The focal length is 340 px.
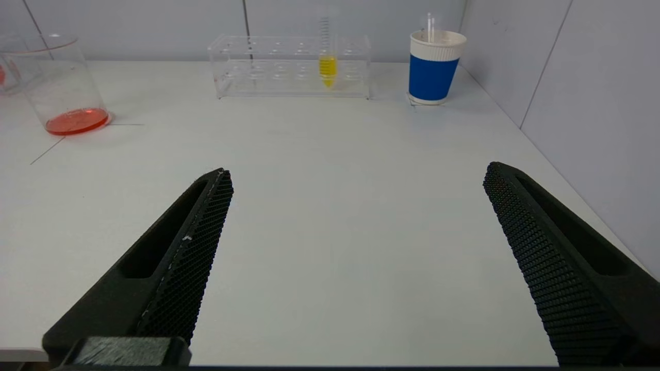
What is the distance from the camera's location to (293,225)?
0.30 metres

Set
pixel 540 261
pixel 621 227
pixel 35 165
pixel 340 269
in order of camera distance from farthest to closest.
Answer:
pixel 35 165 > pixel 621 227 > pixel 340 269 > pixel 540 261

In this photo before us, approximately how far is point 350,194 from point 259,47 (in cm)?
44.9

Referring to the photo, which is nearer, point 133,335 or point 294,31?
point 133,335

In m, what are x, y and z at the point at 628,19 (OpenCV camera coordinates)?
(0.255, -0.147, 0.288)

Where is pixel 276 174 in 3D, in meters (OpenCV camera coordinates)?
(-0.061, -0.017, 0.362)

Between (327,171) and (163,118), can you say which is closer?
(327,171)

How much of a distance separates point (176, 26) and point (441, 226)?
24.14 inches

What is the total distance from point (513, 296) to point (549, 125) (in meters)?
0.25

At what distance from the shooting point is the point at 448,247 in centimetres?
28.5

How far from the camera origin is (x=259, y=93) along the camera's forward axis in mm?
526

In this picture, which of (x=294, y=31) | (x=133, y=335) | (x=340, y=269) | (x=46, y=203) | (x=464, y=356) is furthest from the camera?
(x=294, y=31)

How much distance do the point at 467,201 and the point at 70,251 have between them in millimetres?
358

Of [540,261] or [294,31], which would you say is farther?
[294,31]

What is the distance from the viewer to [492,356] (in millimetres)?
212

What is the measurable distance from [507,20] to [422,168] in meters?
0.29

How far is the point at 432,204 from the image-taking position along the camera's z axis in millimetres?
327

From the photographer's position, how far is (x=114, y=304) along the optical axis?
0.226 feet

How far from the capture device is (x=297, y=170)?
368 mm

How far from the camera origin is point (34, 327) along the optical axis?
224 millimetres

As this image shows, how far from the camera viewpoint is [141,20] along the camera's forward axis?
0.62 meters

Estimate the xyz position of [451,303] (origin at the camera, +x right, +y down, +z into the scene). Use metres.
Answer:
(0.086, 0.082, 0.242)

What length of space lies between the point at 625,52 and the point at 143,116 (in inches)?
21.64
